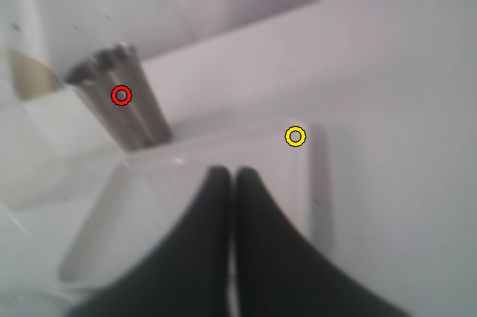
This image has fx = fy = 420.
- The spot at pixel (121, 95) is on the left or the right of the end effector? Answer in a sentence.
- From the hand's current position, the spot at pixel (121, 95) is to the left.
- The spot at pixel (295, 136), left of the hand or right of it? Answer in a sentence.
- The spot at pixel (295, 136) lies to the gripper's right.
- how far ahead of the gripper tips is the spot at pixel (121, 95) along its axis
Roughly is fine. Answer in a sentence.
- The approach depth from the fingertips to the spot at pixel (121, 95) is about 13 inches.
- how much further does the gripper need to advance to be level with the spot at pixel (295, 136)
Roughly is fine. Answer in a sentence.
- Along the tool axis, the spot at pixel (295, 136) sits beyond the tool tip by 11 inches.
